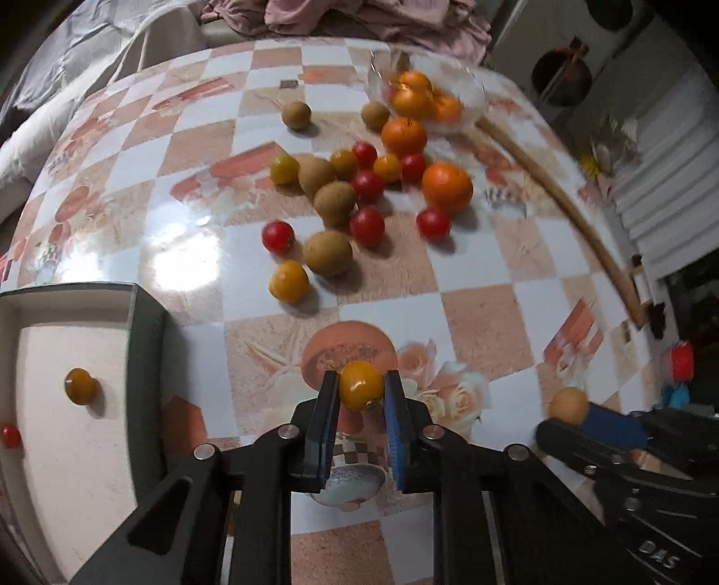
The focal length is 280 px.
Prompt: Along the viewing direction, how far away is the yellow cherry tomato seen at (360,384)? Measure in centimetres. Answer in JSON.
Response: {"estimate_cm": 11.4}

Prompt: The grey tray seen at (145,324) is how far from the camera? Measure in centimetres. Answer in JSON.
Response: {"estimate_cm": 11.1}

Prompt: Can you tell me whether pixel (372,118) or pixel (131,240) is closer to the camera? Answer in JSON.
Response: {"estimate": "pixel (131,240)"}

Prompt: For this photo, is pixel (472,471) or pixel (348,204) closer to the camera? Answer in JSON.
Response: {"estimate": "pixel (472,471)"}

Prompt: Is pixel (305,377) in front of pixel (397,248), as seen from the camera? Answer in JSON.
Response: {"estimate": true}

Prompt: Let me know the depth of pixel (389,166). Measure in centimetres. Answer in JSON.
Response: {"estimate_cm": 17.8}

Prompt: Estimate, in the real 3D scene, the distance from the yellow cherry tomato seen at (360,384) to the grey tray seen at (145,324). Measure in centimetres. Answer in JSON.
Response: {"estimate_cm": 11.4}

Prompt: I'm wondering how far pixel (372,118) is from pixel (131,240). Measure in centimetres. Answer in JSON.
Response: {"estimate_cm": 21.4}

